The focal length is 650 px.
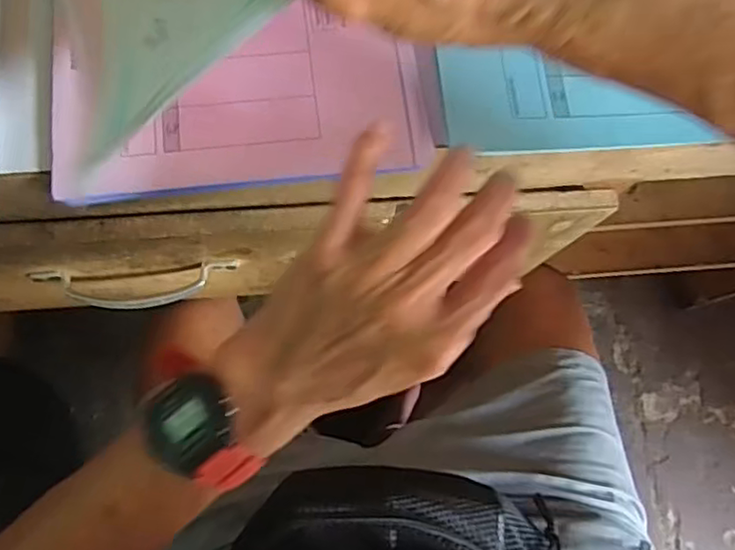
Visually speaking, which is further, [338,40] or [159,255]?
[159,255]

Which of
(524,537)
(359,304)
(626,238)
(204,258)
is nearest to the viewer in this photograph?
(359,304)

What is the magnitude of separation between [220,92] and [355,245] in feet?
0.539

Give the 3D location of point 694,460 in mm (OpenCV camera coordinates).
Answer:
(567, 321, 1232)

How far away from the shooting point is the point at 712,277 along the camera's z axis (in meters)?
1.198

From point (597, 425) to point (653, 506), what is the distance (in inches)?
27.90

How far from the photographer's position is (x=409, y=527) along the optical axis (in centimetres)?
43.0

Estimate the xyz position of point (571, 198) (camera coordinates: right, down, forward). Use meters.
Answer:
(0.150, -0.059, 0.501)

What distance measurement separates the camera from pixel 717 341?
1268 mm

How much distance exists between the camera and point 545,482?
0.550m

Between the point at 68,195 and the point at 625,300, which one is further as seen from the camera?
the point at 625,300

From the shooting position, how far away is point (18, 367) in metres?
1.034

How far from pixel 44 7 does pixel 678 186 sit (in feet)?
2.036

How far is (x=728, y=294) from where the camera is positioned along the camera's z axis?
117.6 cm

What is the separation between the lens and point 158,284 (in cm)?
60.9

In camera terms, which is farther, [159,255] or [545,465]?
[545,465]

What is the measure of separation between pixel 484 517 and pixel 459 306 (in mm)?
233

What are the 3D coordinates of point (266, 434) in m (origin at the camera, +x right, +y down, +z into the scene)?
(-0.049, 0.074, 0.307)

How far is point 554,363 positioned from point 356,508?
0.292 metres

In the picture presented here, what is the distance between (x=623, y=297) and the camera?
126.7 centimetres

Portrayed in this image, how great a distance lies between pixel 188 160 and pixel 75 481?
187 mm

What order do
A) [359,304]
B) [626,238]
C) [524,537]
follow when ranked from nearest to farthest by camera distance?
[359,304] → [524,537] → [626,238]

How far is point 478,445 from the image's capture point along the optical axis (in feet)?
1.919
